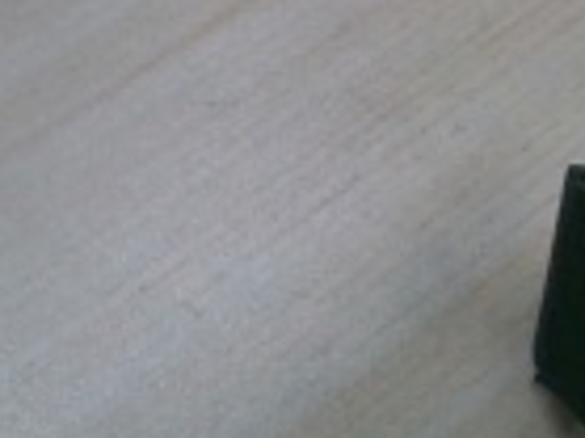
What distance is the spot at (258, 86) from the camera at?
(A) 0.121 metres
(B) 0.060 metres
A
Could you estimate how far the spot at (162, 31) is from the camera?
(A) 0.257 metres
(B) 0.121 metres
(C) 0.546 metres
B
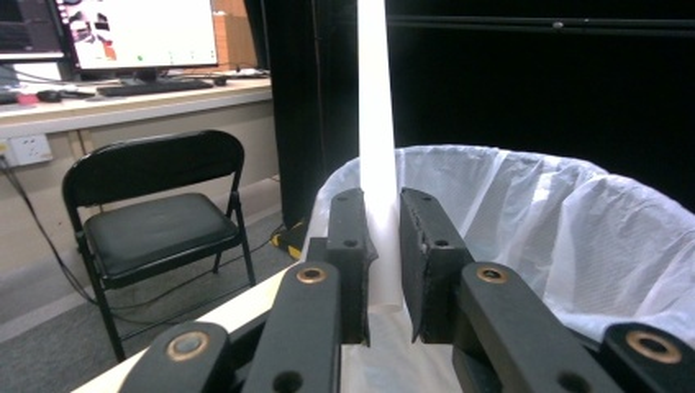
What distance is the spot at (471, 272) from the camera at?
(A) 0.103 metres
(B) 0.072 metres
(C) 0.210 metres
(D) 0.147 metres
B
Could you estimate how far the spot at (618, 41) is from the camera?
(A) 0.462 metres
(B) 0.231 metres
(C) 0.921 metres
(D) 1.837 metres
C
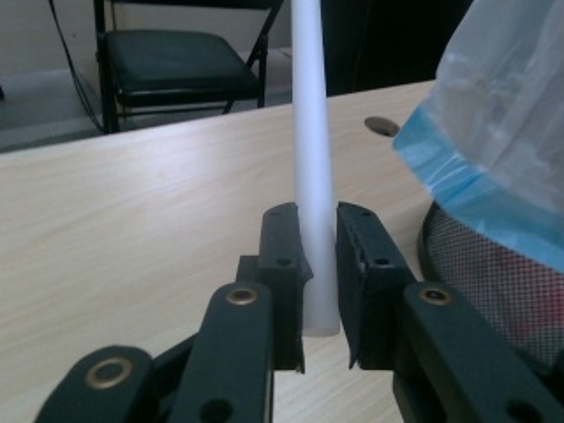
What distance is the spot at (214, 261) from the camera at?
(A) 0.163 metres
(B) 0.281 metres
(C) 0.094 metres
B
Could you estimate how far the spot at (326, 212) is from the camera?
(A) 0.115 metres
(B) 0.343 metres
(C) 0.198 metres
A
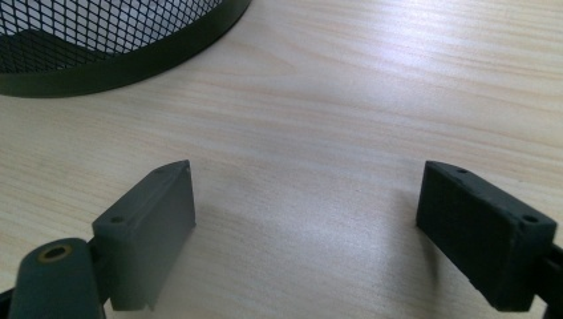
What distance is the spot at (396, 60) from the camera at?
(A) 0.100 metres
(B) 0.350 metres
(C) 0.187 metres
C
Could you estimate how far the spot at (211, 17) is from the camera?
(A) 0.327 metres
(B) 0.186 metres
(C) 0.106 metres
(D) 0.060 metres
B
